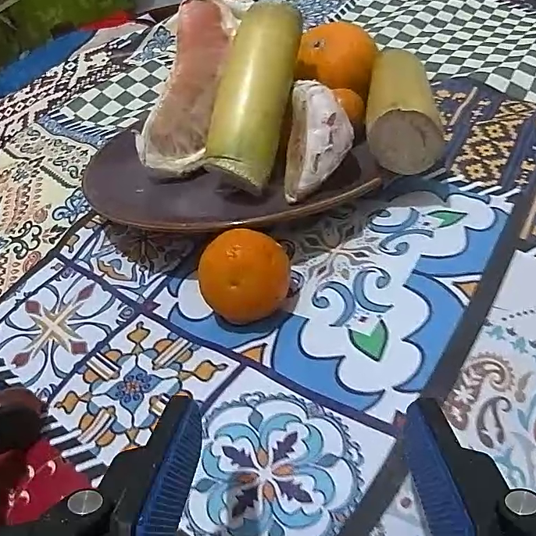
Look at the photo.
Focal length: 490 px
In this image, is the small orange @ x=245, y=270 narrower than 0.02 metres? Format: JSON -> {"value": false}
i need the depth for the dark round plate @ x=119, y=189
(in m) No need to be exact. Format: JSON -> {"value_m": 0.26}
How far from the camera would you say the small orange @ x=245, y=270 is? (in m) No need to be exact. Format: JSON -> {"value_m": 0.18}
